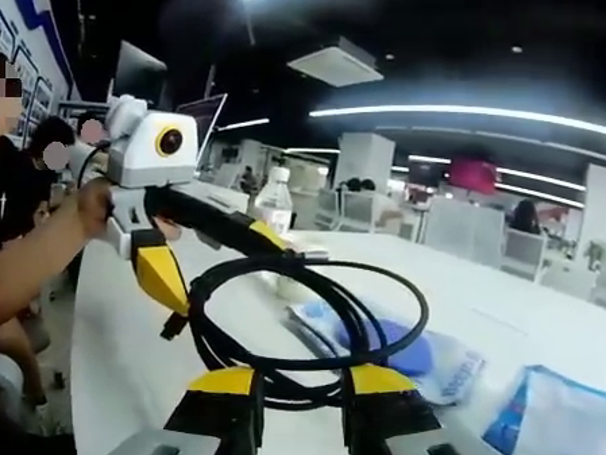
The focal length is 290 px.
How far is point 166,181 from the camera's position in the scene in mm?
238

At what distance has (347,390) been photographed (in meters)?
0.087

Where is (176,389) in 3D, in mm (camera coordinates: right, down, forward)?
(-96, 122, 176)

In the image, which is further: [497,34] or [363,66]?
[363,66]

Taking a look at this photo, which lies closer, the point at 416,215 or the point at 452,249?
the point at 452,249

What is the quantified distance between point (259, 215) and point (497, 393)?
1.330 feet

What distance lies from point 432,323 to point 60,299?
1.894 m

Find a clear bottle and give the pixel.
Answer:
[274, 200]

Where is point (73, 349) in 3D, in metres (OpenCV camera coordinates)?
(-0.201, 0.105, 0.173)

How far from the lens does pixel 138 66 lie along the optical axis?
4.293 feet

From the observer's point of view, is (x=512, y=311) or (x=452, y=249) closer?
(x=512, y=311)

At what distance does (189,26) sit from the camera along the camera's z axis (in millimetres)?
738

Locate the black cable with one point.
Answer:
(312, 315)

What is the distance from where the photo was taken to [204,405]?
0.236 ft

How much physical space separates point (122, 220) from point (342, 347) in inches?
9.17

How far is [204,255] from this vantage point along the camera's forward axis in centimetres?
52.1

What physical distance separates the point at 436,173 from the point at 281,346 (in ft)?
12.145

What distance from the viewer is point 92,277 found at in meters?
0.314

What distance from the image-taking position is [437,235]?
1.458m
